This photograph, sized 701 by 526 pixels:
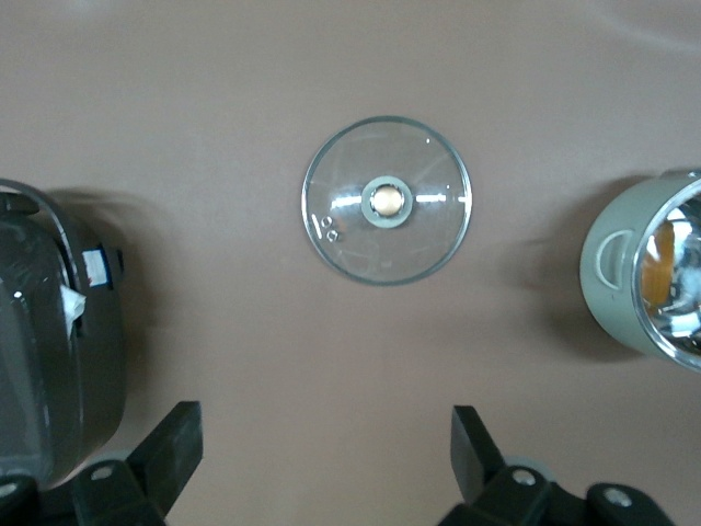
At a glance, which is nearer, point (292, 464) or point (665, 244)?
point (665, 244)

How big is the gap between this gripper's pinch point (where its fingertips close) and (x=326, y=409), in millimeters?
504

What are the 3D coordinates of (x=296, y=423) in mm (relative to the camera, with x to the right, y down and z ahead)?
(-88, 238, 647)

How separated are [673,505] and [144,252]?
2.912 feet

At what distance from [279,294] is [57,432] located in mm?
312

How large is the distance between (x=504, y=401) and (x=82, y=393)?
0.572m

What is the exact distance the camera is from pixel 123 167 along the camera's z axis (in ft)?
2.013

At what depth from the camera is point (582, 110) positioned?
1.946 ft

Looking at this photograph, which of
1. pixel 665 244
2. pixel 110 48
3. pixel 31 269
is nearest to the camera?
pixel 31 269

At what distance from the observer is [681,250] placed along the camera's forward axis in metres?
0.561

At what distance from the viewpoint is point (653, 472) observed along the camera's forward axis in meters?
0.642

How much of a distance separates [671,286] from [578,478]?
319mm

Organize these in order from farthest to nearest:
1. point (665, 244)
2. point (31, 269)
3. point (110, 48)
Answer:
1. point (110, 48)
2. point (665, 244)
3. point (31, 269)

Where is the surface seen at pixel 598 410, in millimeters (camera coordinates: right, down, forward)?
(369, 215, 635)

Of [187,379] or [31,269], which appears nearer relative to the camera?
[31,269]

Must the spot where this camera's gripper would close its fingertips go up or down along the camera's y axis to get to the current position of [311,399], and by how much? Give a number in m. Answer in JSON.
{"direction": "down", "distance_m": 0.137}

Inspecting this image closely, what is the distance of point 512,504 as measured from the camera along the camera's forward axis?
0.310 feet

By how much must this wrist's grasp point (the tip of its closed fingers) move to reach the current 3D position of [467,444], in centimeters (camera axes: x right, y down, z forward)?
(4.5, -0.9, -3.6)

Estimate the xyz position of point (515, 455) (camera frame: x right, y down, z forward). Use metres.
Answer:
(0.247, 0.286, 0.644)

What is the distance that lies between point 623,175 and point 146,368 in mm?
758

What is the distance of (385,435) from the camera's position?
2.118ft

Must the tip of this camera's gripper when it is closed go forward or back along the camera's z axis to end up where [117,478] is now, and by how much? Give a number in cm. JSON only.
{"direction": "back", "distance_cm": 6.2}

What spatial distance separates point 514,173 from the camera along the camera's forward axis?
0.604 meters

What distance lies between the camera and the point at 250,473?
656 mm

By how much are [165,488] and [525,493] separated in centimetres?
9.9

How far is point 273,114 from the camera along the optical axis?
60.2 centimetres

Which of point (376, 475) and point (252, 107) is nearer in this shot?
point (252, 107)
